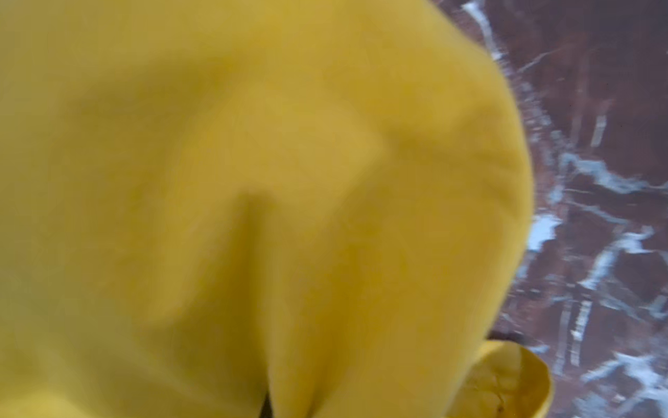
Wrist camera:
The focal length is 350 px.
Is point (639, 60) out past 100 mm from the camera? yes
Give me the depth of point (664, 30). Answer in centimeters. 18.2 cm
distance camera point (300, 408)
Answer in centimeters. 8.3 cm
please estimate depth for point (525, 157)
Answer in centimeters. 14.6 cm
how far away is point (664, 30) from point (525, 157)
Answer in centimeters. 10.5 cm
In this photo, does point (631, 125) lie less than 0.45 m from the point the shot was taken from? yes
